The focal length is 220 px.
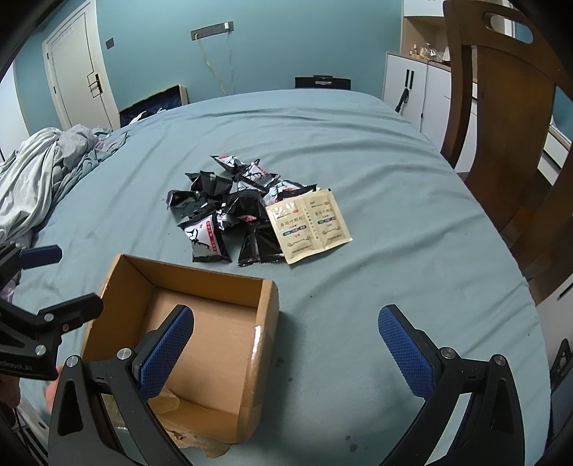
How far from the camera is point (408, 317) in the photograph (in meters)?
0.207

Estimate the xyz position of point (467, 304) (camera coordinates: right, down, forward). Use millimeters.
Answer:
(231, 79, 203)

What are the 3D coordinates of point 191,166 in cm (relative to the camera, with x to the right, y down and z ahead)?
(-20.1, -16.2, 41.8)

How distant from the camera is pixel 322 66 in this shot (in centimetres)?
127.7

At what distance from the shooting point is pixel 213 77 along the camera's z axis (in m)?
1.312

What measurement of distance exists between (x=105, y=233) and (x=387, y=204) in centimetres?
49.8

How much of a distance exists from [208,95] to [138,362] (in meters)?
1.939

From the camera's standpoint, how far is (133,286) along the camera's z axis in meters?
0.208

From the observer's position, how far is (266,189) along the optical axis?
1.064 ft

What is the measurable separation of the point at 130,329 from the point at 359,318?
262 millimetres

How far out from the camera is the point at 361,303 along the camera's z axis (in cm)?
22.4

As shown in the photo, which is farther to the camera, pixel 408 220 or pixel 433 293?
pixel 408 220

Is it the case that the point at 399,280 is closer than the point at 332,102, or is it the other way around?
the point at 399,280

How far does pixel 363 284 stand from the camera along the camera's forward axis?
0.237 metres

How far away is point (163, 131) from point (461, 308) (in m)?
0.869

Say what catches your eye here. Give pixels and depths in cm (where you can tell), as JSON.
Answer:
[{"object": "wooden chair", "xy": [501, 118]}, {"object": "beige double sachet", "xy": [310, 226], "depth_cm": 26.8}, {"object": "open cardboard box", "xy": [267, 315], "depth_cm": 15.8}, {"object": "door", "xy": [75, 72]}]

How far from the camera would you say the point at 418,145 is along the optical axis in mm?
442

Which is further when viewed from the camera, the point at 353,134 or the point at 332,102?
the point at 332,102
